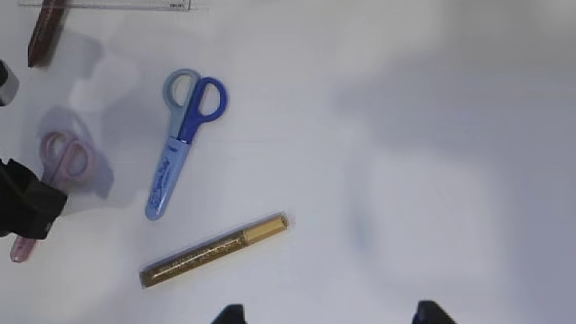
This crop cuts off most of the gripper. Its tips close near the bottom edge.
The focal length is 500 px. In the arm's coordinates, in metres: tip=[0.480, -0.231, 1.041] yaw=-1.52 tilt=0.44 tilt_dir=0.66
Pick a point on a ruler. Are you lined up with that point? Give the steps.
Ruler: pixel (147, 1)
Where the gripper would land: (410, 222)
Offset right in the image ≈ -0.213 m
Offset up in the image ≈ 0.174 m
Image right, in the arm's axes = (cos(yaw), sin(yaw)) = (cos(-1.52), sin(-1.52)) = (0.051, -0.999)
Image up, in the arm's axes = (-sin(yaw), cos(yaw)) = (0.999, 0.051)
Move = offset right · image right + offset up · image up = -0.213 · (0.051, -0.999) + 0.174 · (0.999, 0.051) = (0.163, 0.222) m
Target = tip + move = (0.480, -0.231) + (0.163, 0.222) = (0.643, -0.009) m
Distance to move = √(0.163² + 0.222²) = 0.275 m
Lined up (within 0.02 m)? 0.275 ≥ 0.02, so no
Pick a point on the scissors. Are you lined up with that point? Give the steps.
Scissors: pixel (186, 121)
Where the gripper would land: (410, 222)
Offset right in the image ≈ -0.176 m
Offset up in the image ≈ 0.076 m
Image right, in the arm's axes = (cos(yaw), sin(yaw)) = (cos(-1.52), sin(-1.52)) = (0.051, -0.999)
Image up, in the arm's axes = (-sin(yaw), cos(yaw)) = (0.999, 0.051)
Move = offset right · image right + offset up · image up = -0.176 · (0.051, -0.999) + 0.076 · (0.999, 0.051) = (0.067, 0.180) m
Target = tip + move = (0.480, -0.231) + (0.067, 0.180) = (0.547, -0.051) m
Distance to move = √(0.067² + 0.180²) = 0.192 m
Lined up (within 0.02 m)? 0.192 ≥ 0.02, so no
